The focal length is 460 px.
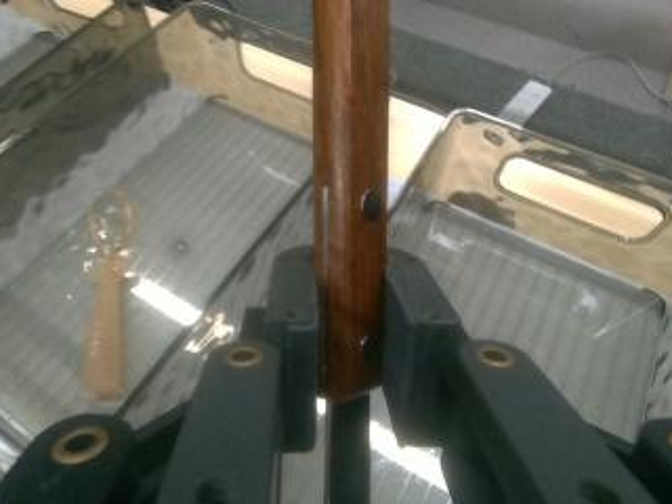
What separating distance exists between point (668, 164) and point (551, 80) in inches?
16.57

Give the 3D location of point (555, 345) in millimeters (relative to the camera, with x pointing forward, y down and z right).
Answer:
(262, 52, 121)

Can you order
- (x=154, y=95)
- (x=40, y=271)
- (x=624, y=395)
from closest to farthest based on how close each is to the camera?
1. (x=624, y=395)
2. (x=40, y=271)
3. (x=154, y=95)

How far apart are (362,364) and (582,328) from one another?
22.4 cm

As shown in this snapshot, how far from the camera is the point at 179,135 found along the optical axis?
334 millimetres

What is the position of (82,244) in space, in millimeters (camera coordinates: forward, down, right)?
(279, -5, -161)

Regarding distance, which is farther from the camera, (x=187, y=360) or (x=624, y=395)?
(x=624, y=395)

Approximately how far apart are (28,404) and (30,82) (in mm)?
185

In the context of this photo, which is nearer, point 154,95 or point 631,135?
point 154,95

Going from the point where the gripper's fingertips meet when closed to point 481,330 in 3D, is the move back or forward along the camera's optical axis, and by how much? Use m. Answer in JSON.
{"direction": "forward", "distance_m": 0.153}

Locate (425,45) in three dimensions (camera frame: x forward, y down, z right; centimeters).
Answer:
(156.2, -69.9, 29.9)

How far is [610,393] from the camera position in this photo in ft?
0.82

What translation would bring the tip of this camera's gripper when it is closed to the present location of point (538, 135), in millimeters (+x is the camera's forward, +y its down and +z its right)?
(127, -66, 102)

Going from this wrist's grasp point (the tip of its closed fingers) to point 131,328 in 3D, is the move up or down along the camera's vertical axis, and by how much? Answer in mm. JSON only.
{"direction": "down", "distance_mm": 37}

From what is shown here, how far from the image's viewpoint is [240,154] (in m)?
0.33

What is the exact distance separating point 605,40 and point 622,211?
1.71 metres

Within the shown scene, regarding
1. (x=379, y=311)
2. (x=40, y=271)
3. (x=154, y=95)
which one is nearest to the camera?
(x=379, y=311)

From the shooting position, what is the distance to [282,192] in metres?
0.31

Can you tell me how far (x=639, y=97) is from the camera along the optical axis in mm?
1446

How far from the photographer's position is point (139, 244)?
0.28 m

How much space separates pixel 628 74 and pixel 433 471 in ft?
5.55

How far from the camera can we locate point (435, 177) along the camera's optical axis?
28.3cm

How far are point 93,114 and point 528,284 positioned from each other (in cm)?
28.5

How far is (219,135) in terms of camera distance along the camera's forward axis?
336mm

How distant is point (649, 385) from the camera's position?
9.84 inches

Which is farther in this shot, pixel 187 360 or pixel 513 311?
pixel 513 311

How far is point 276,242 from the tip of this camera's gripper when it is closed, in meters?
0.11
